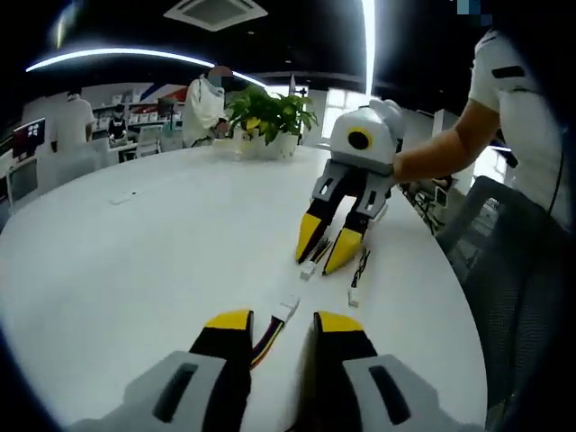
Depth of pixel 149,93 from the viewer? Answer in centimetres.

359.6cm.

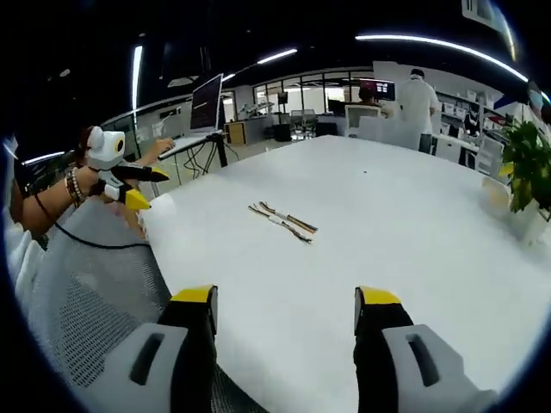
Depth of pixel 195,136 from the viewer? Answer in centimetres.

67.0cm.

